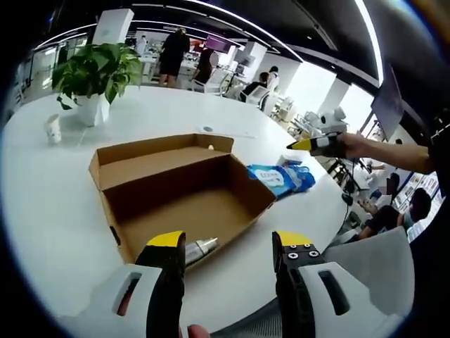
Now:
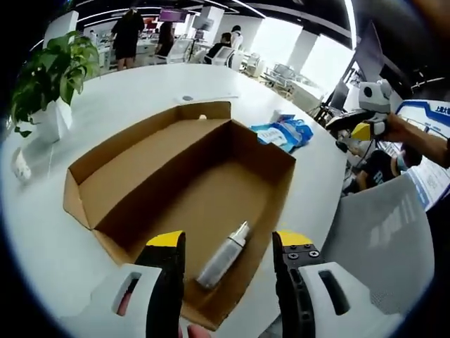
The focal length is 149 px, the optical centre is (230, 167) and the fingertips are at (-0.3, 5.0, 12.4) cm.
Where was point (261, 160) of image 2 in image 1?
[248, 194]
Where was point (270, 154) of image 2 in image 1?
[255, 189]
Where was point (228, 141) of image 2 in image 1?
[224, 171]
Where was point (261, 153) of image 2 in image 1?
[249, 187]
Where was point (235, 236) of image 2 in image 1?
[202, 245]
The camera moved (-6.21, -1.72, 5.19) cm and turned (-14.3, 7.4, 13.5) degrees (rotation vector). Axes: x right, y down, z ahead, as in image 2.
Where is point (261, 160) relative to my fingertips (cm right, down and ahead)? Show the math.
In image 1: (248, 194)
Lens distortion: small
With the camera's turn undone = (248, 194) rotated by (14.3, -7.4, -13.5) degrees = (230, 154)
Shift in x = 230 - 261 = -31 px
Pixels from centre = 230 - 230 = 0 px
Depth = (focal length * move right - pixels from centre * move ahead) / shift = (149 * (-6.21) - 0 * 5.19) / (-31) = (-925.29 - 0) / (-31) = -925.29 / (-31) = 29.8 cm
Right of the camera ≈ 6.4 cm
Down from the camera ≈ -1.3 cm
Offset = (right, down, depth) - fingertips = (6.4, -1.3, 29.8) - (-0.3, 5.0, 12.4) = (6.7, -6.3, 17.4) cm
Between the fingers? no
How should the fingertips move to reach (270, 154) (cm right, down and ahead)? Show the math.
In image 1: (255, 189)
Lens distortion: small
With the camera's turn undone = (255, 189) rotated by (14.3, -7.4, -13.5) degrees = (236, 148)
Shift in x = 236 - 270 = -34 px
Pixels from centre = 236 - 230 = 6 px
Depth = (focal length * move right - pixels from centre * move ahead) / shift = (149 * (-6.21) - 6 * 5.19) / (-34) = (-925.29 - 31.14) / (-34) = -956.43 / (-34) = 28.1 cm
Right of the camera ≈ 7.7 cm
Down from the camera ≈ -2.5 cm
Offset = (right, down, depth) - fingertips = (7.7, -2.5, 28.1) - (-0.3, 5.0, 12.4) = (8.0, -7.5, 15.7) cm
Between the fingers? no
